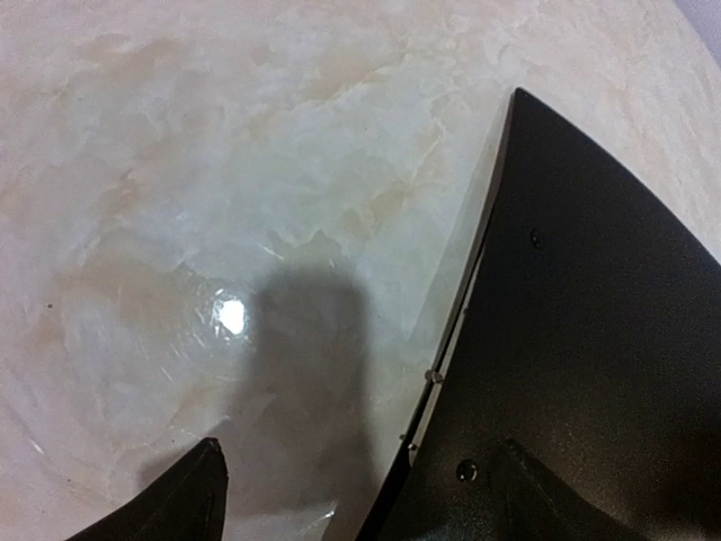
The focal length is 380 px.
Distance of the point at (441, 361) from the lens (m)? 0.130 m.
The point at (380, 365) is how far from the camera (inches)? 4.9 in, roughly.
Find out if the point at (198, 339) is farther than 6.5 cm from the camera Yes.
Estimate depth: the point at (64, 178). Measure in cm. Looks like 10.9 cm.
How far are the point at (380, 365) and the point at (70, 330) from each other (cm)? It's about 10.7 cm.
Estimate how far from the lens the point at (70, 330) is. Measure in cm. About 10.3 cm from the camera.
